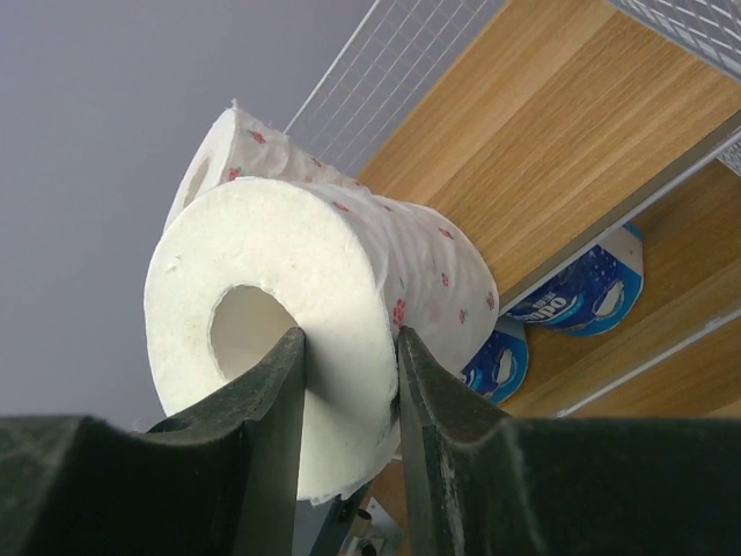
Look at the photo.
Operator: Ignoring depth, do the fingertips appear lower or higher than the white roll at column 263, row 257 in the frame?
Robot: lower
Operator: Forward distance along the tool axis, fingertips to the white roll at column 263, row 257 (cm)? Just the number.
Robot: 1.3
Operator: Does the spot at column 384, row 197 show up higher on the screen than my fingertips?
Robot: yes
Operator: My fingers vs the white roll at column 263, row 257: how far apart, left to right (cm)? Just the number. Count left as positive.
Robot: 2.7
